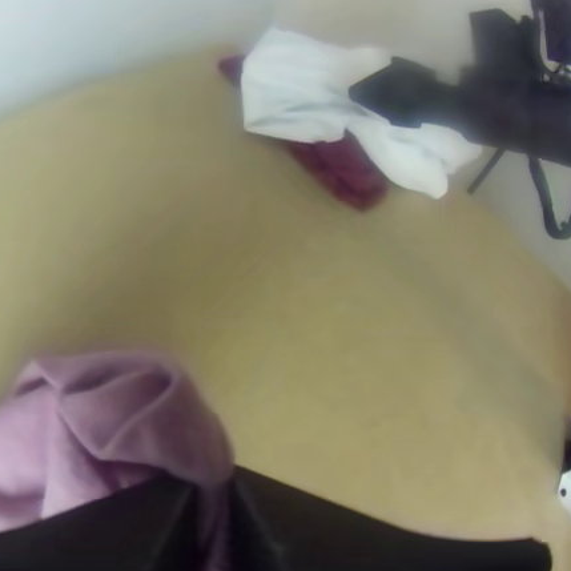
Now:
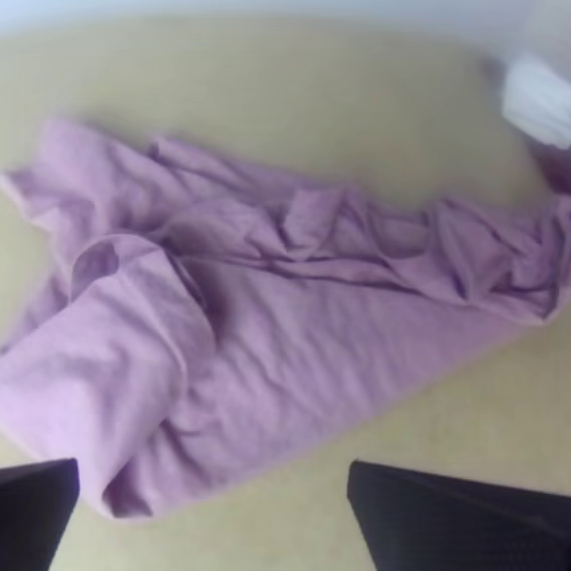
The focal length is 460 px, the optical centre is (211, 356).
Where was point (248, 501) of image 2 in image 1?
out of view
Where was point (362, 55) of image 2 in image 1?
[39, 149]
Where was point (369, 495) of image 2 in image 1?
on the gripper
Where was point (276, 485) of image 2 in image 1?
out of view
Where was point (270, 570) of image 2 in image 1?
out of view
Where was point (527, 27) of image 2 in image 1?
out of view
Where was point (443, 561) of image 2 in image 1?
on the gripper
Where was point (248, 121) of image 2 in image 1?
out of view
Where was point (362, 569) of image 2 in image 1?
out of view
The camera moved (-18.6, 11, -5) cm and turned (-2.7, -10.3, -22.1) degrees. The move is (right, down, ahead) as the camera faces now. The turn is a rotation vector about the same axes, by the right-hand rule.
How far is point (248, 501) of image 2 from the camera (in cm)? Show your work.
Match in image 1: out of view, so can't triangulate
Estimated depth ≈ 23.6 cm
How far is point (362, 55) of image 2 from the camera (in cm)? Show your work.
Match in image 1: (39, 149)
Lens distortion: too large to triangulate
Estimated depth ≈ 44.3 cm
